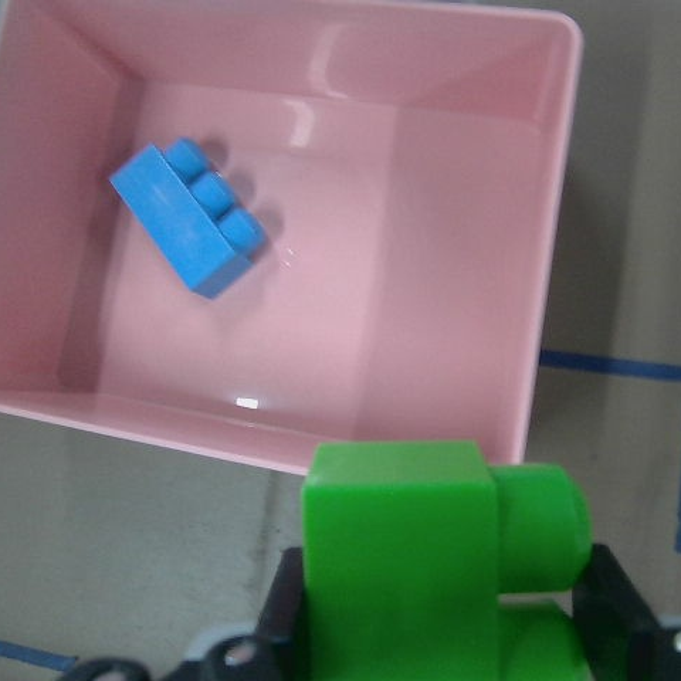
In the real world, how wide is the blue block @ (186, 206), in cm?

5.9 cm

